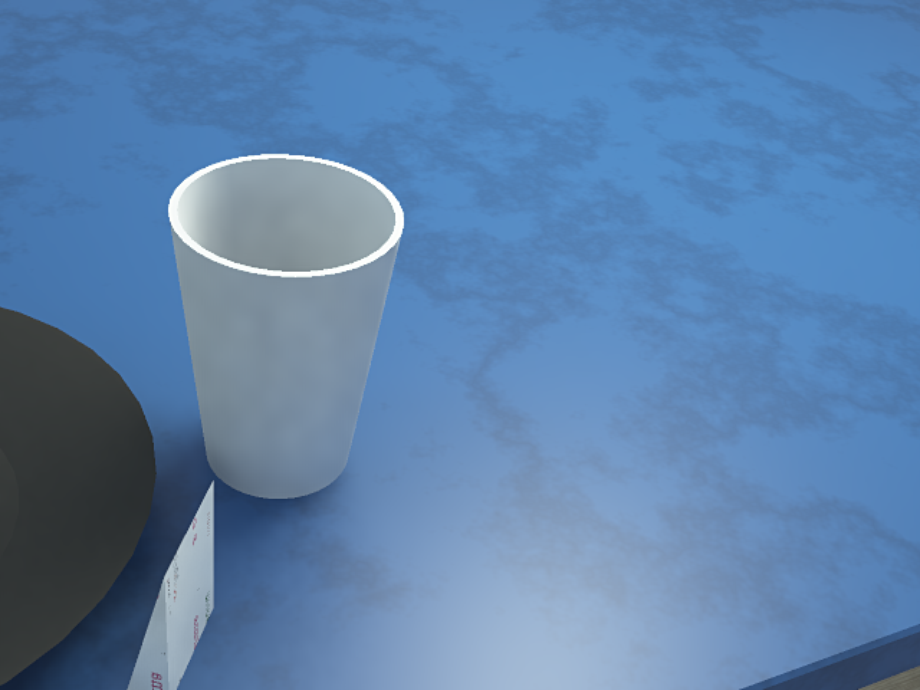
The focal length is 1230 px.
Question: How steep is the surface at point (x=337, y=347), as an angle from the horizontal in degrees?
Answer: 84

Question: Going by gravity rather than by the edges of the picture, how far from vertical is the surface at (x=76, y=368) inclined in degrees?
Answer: 68

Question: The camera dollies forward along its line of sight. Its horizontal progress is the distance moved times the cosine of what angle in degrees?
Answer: 37

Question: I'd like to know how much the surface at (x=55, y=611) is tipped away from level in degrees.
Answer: 22

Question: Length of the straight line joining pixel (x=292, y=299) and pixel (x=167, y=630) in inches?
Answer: 4

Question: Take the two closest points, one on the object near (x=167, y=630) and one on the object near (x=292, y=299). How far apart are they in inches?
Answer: 2

